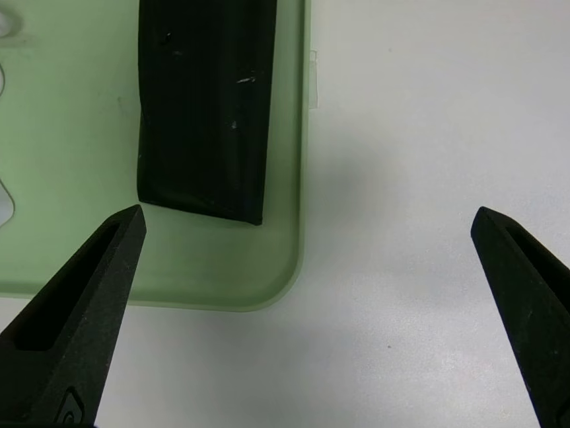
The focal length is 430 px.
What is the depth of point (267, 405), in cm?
24.7
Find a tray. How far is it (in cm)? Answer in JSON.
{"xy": [53, 133], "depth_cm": 25.3}
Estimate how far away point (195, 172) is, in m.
0.208
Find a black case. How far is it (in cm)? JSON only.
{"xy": [206, 38], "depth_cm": 19.6}
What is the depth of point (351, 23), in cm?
22.5
